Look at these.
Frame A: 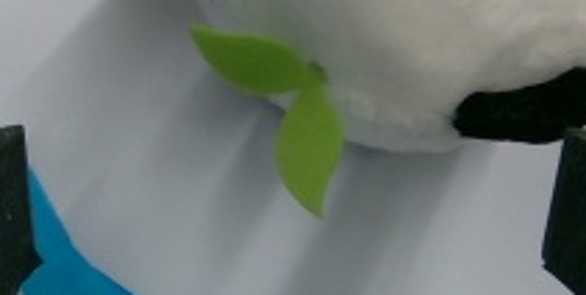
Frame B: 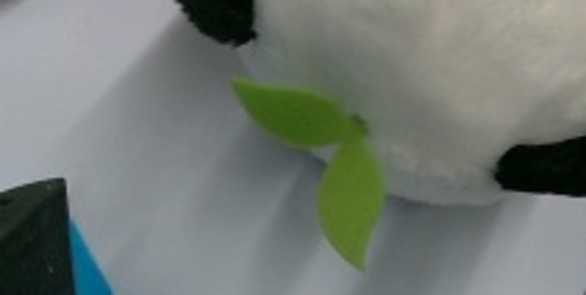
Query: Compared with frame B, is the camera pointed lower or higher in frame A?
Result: lower
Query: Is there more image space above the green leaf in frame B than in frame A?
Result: yes
